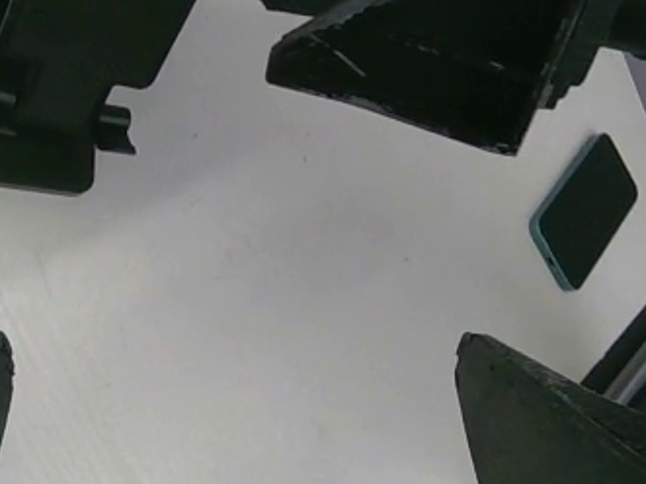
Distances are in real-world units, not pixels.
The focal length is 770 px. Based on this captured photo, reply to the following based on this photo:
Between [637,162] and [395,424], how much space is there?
39.4 cm

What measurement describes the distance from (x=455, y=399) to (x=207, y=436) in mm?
196

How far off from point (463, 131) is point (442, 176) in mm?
305

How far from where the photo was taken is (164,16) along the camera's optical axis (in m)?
0.299

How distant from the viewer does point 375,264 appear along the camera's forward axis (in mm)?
493

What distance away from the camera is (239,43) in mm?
449

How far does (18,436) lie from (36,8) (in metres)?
0.184

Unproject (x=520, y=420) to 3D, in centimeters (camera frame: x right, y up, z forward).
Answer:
(2.9, -2.7, 11.8)

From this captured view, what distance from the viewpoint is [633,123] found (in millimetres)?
739

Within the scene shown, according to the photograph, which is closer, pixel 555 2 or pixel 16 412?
pixel 555 2

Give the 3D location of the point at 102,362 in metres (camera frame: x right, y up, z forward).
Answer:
(-0.107, -0.058, 0.360)

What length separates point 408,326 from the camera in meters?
0.503

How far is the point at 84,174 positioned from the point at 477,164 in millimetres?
313

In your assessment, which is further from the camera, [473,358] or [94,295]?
[94,295]

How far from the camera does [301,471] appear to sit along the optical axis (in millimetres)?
429

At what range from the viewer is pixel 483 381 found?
0.136m

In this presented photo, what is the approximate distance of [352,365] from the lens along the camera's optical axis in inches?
18.33

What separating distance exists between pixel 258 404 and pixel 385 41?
0.242 meters

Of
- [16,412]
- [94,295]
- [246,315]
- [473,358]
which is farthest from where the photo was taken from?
[246,315]

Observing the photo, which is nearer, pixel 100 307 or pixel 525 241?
pixel 100 307

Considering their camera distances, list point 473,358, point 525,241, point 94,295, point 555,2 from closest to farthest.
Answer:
1. point 473,358
2. point 555,2
3. point 94,295
4. point 525,241

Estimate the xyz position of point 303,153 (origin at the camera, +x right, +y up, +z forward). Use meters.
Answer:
(-0.013, 0.053, 0.468)

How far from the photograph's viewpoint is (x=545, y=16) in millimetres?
230
